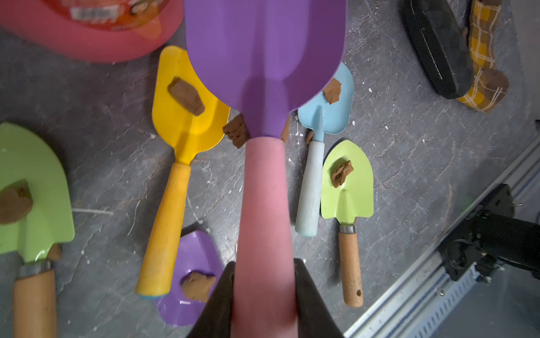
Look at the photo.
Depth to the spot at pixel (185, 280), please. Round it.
21 centimeters

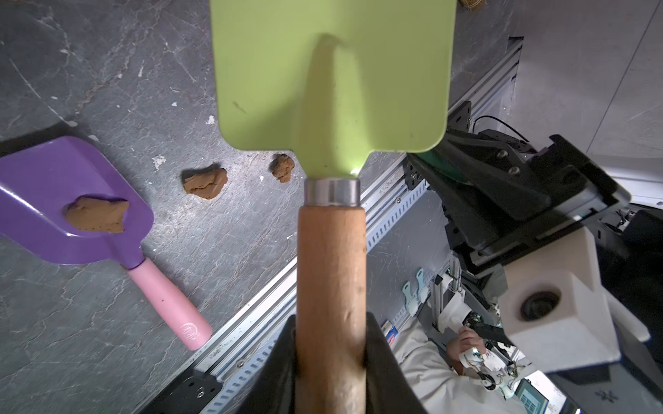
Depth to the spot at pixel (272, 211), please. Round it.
27 centimeters

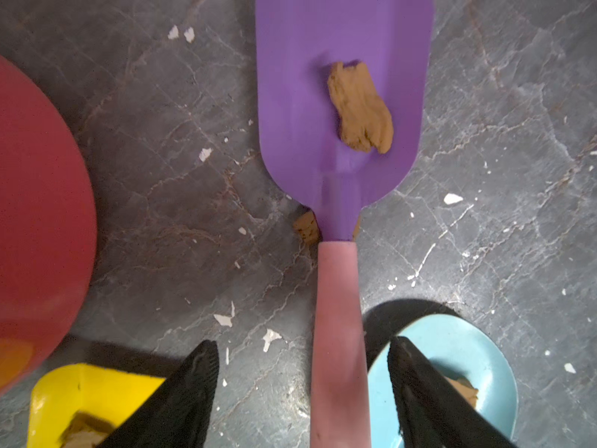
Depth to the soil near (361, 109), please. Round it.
11 centimeters

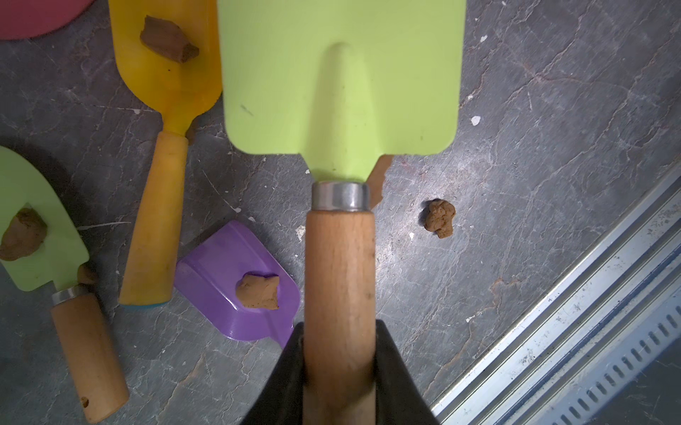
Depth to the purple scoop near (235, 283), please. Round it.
18 centimeters

